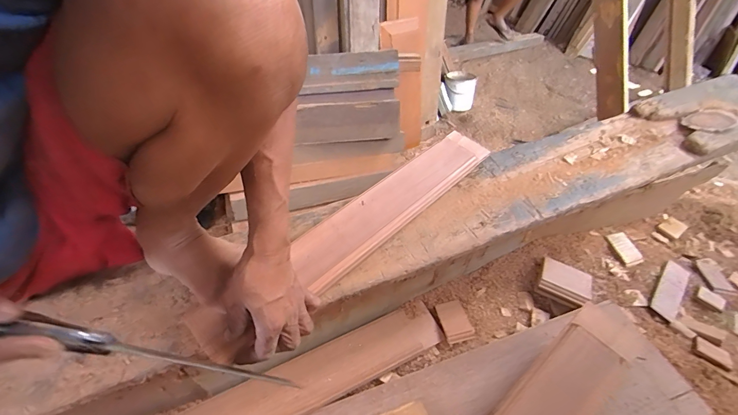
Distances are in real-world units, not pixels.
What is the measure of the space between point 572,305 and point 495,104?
1.81 meters

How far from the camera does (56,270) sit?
1.393 ft

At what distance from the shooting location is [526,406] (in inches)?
20.52

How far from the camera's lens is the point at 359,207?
1.888 ft

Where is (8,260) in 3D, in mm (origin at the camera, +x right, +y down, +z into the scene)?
(-348, 51, 342)

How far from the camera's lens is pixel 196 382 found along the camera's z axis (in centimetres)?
54.6

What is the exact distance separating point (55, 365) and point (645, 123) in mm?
1168

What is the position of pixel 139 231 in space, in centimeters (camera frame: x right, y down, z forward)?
(-29.3, 3.1, 45.1)

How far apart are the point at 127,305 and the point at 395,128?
100.1 centimetres

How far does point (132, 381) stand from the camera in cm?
44.3

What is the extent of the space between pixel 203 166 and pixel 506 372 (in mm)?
544

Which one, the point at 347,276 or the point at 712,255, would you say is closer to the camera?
the point at 347,276

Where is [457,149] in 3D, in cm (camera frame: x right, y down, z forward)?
(16.6, -10.9, 66.4)

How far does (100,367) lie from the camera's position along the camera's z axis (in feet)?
1.43

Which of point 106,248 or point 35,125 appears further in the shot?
point 106,248

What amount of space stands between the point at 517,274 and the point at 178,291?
61.2cm

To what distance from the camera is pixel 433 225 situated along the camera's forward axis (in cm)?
60.7

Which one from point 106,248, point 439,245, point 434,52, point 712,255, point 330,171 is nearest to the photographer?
point 106,248

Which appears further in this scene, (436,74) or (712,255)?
(436,74)

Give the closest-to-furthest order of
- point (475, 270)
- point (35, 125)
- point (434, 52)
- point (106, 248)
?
point (35, 125), point (106, 248), point (475, 270), point (434, 52)

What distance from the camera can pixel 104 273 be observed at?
526mm

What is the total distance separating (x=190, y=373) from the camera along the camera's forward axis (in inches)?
20.38

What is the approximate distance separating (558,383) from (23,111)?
0.68 metres
